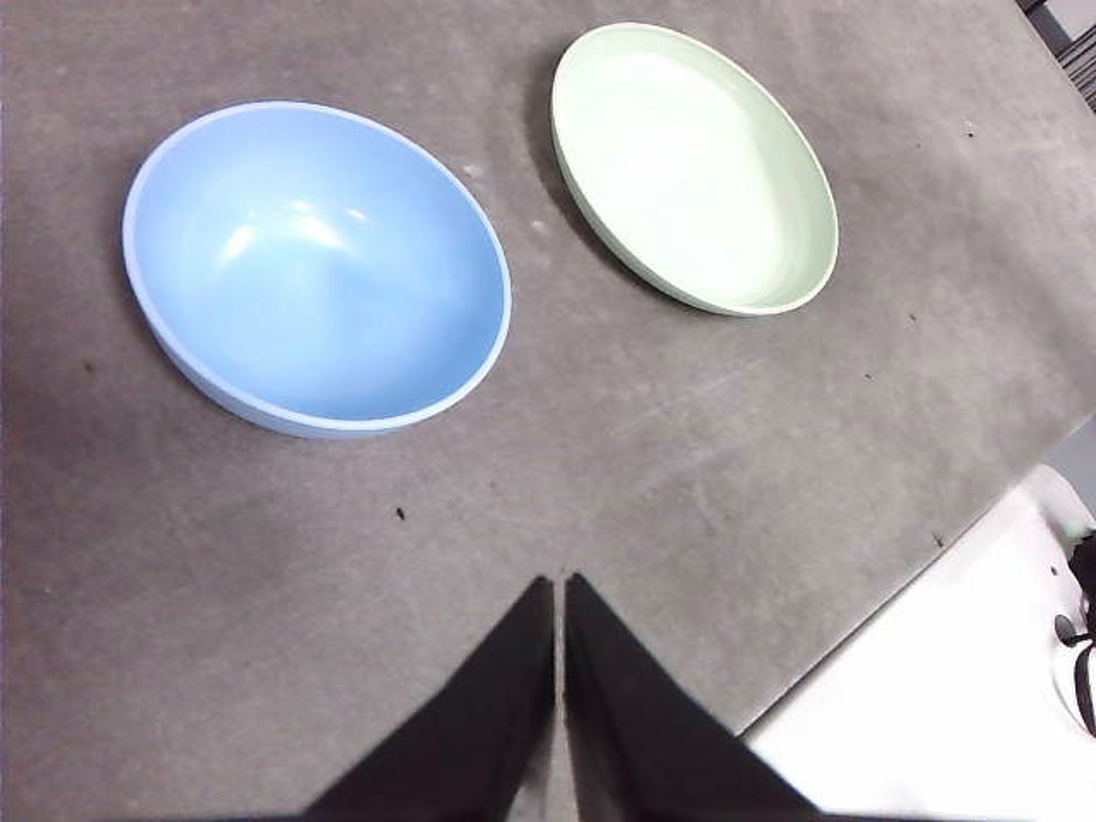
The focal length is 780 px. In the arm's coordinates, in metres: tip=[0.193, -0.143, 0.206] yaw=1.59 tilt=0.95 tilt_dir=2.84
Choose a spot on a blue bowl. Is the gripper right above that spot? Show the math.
Blue bowl: pixel (317, 273)
Going straight down, the gripper lands at: (343, 746)
Offset right in the picture ≈ -0.040 m
Offset up in the picture ≈ 0.180 m
Picture right, in the arm's axes = (cos(yaw), sin(yaw)) = (cos(1.59), sin(1.59)) = (-0.019, 1.000)
Picture up, in the arm's axes = (-sin(yaw), cos(yaw)) = (-1.000, -0.019)
Move = offset right × picture right + offset up × picture up = -0.040 × (-0.019, 1.000) + 0.180 × (-1.000, -0.019) = (-0.179, -0.043) m
Target = tip + move = (0.193, -0.143) + (-0.179, -0.043) = (0.014, -0.186) m
Length of the move = √((-0.179)² + (-0.043)²) = 0.184 m
Lined up (within 0.02 m)? 0.184 ≥ 0.02, so no
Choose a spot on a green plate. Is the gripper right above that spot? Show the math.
Green plate: pixel (690, 172)
Going straight down, the gripper lands at: (343, 746)
Offset right in the picture ≈ 0.163 m
Offset up in the picture ≈ 0.335 m
Picture right, in the arm's axes = (cos(yaw), sin(yaw)) = (cos(1.59), sin(1.59)) = (-0.019, 1.000)
Picture up, in the arm's axes = (-sin(yaw), cos(yaw)) = (-1.000, -0.019)
Move = offset right × picture right + offset up × picture up = 0.163 × (-0.019, 1.000) + 0.335 × (-1.000, -0.019) = (-0.338, 0.157) m
Target = tip + move = (0.193, -0.143) + (-0.338, 0.157) = (-0.145, 0.014) m
Length of the move = √((-0.338)² + 0.157²) = 0.373 m
Lined up (within 0.02 m)? 0.373 ≥ 0.02, so no
